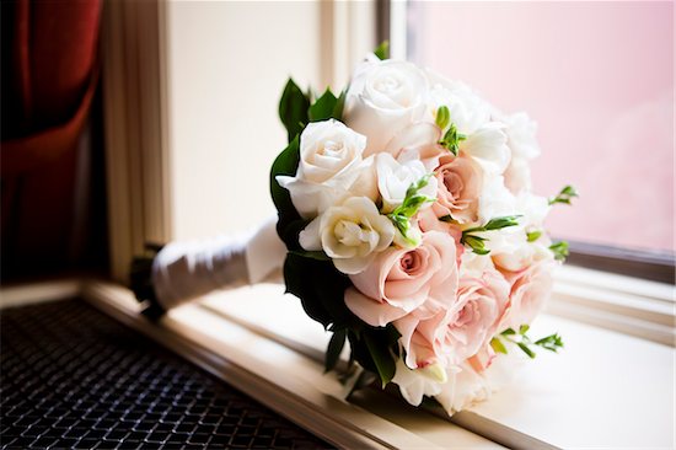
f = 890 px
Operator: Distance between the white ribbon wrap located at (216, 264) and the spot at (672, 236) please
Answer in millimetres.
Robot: 379 mm
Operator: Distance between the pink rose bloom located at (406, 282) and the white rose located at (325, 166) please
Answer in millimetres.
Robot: 83 mm
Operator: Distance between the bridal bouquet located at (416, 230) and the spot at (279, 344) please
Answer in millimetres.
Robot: 235 mm
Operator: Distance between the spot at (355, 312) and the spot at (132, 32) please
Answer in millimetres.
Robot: 462 mm
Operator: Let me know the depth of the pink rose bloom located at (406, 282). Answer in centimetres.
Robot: 52.9 cm
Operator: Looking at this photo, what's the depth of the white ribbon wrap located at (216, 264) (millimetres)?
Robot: 724 mm
